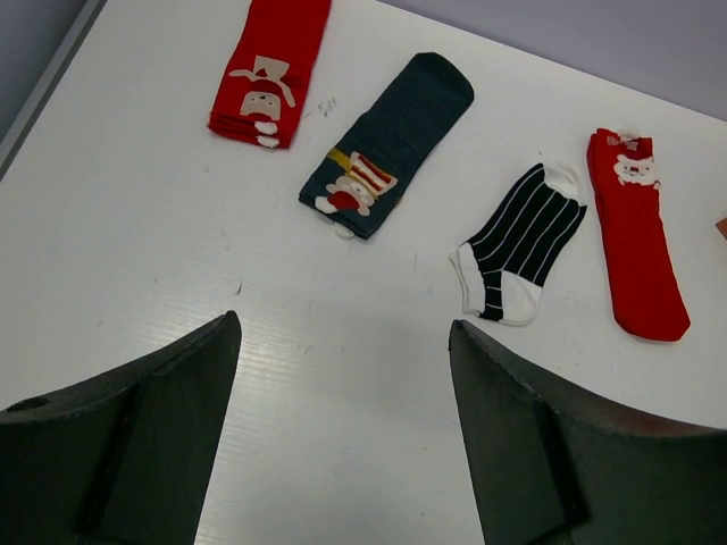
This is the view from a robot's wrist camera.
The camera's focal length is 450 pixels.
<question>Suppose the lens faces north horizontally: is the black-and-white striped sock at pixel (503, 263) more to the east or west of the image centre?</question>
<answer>east</answer>
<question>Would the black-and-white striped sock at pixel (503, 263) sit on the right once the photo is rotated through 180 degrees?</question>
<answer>no</answer>
